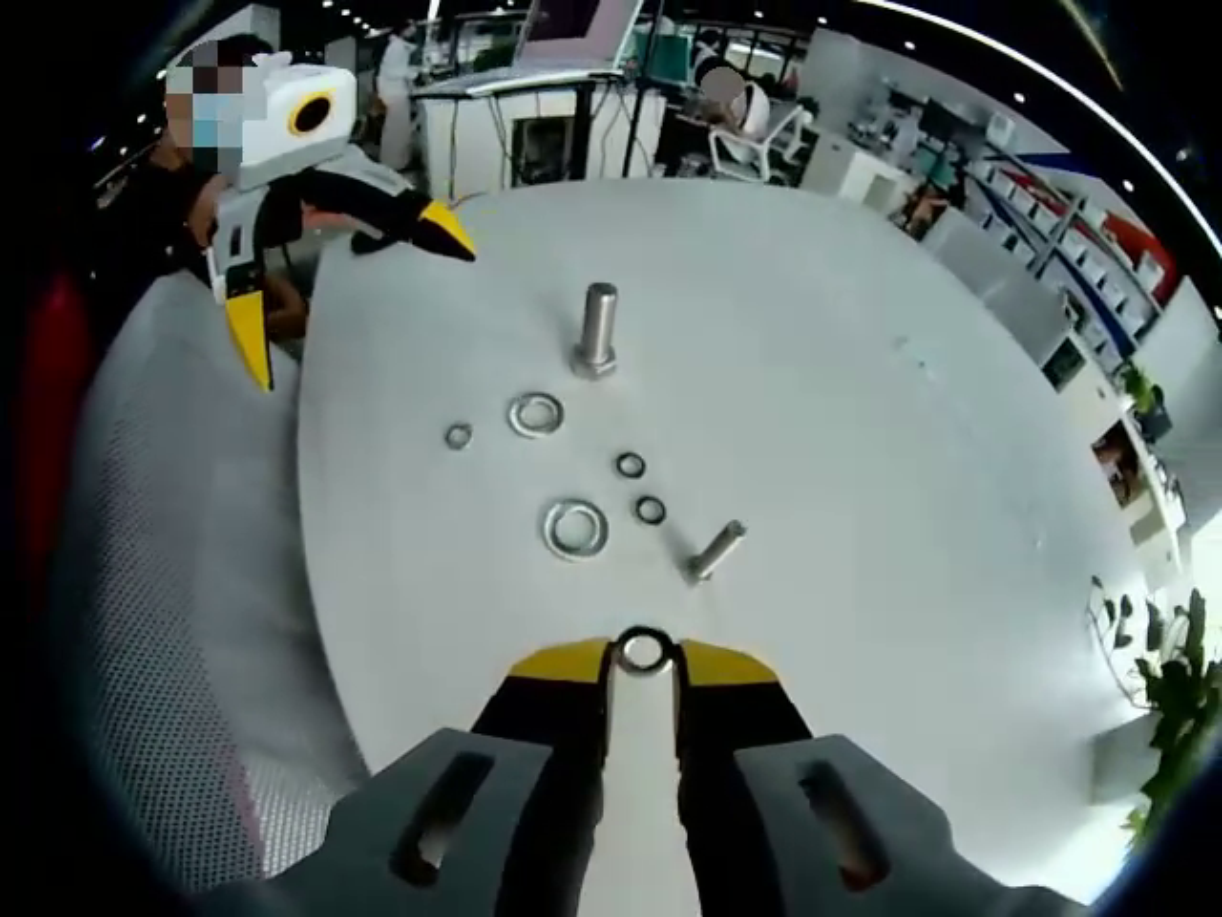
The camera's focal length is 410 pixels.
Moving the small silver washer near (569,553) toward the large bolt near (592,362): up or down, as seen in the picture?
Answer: Up
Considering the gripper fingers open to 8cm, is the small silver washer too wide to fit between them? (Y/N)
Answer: N
